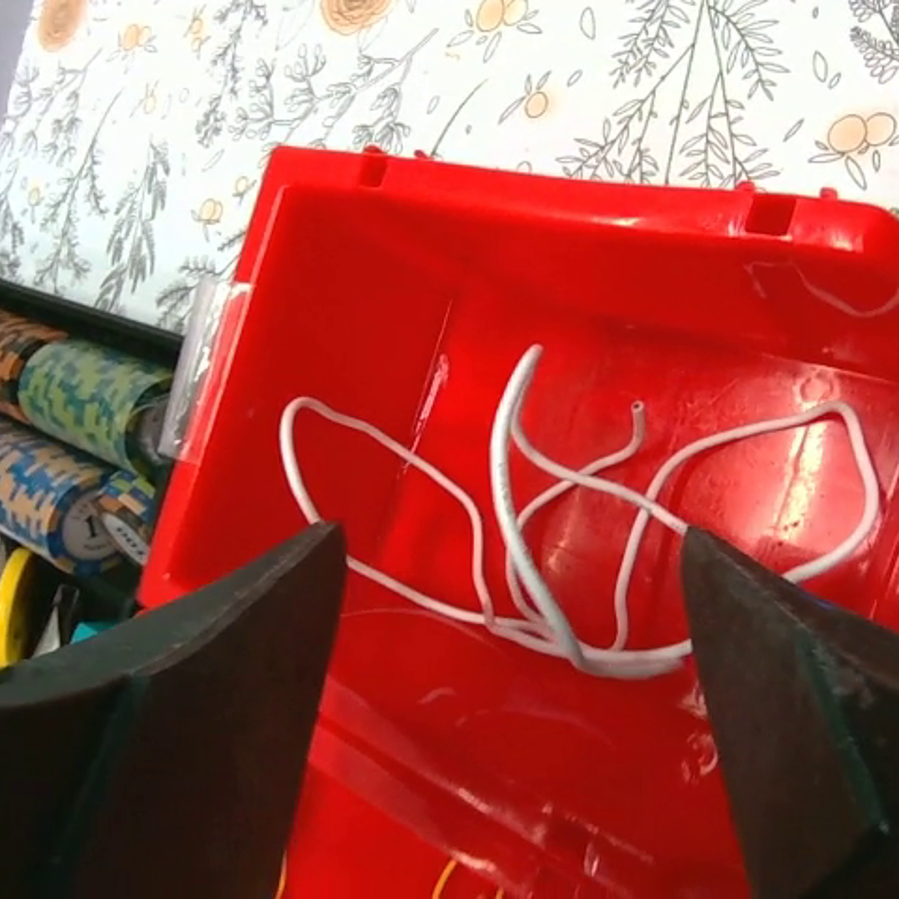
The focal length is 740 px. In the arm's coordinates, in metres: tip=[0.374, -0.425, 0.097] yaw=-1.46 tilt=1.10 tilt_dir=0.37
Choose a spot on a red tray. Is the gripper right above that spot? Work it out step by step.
Red tray: at (407, 276)
Spot straight below the gripper: (617, 554)
Error right in the picture ≈ -0.047 m
Error up in the picture ≈ 0.077 m
Picture right, in the arm's axes = (cos(yaw), sin(yaw)) = (cos(-1.46), sin(-1.46)) = (0.111, -0.994)
Picture up, in the arm's axes = (-sin(yaw), cos(yaw)) = (0.994, 0.111)
Move = error right * picture right + error up * picture up = -0.047 * (0.111, -0.994) + 0.077 * (0.994, 0.111) = (0.071, 0.055) m
Target = tip + move = (0.374, -0.425) + (0.071, 0.055) = (0.445, -0.370) m
Length of the move = sqrt(0.071^2 + 0.055^2) = 0.090 m
Lined up (within 0.02 m)? 0.090 >= 0.02, so no
